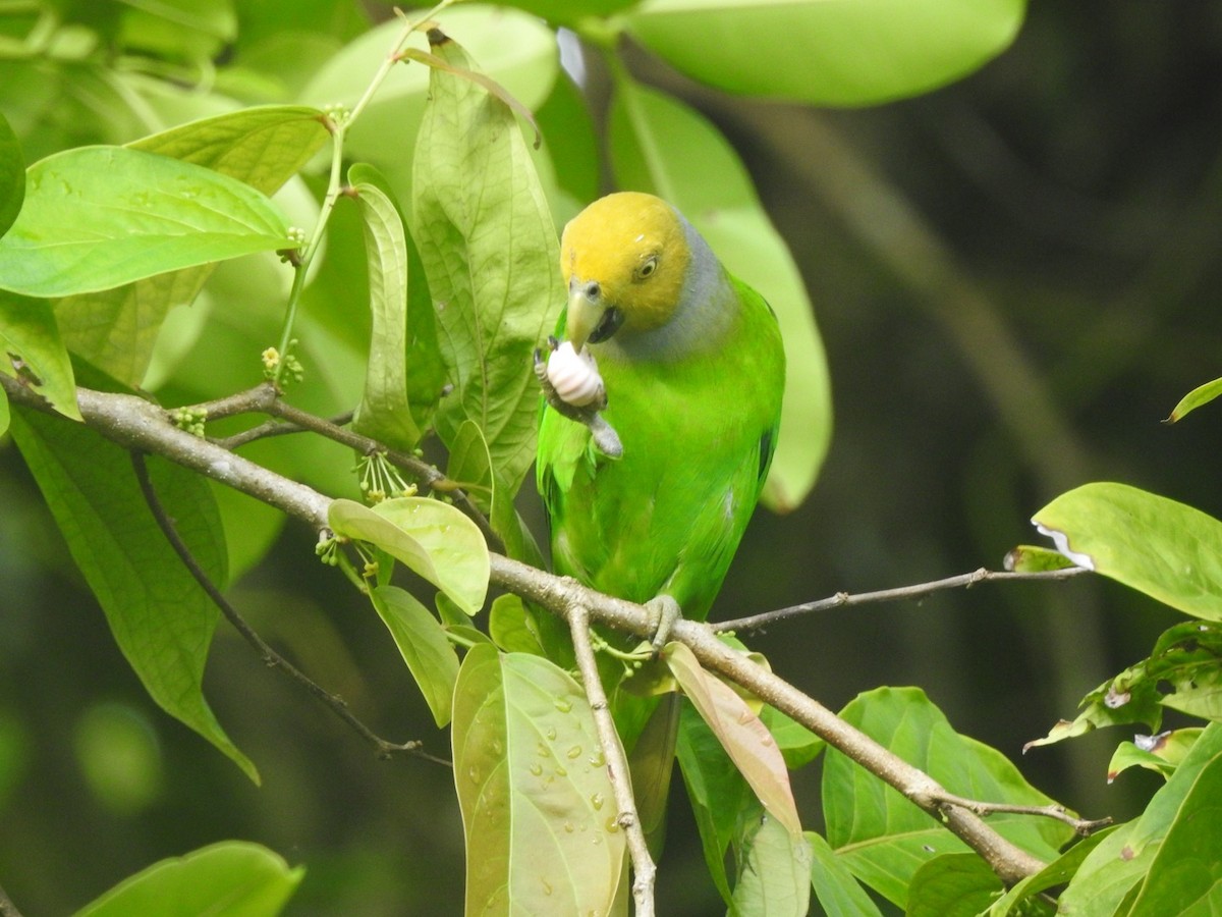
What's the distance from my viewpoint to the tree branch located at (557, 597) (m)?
~0.579 m
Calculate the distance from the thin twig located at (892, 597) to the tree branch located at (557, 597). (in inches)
~4.0 in
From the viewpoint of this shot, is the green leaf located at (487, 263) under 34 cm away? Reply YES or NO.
NO
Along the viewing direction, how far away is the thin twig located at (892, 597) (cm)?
~59.1 cm
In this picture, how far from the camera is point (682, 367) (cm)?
~75.4 cm
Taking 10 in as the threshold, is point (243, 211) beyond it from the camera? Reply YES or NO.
YES
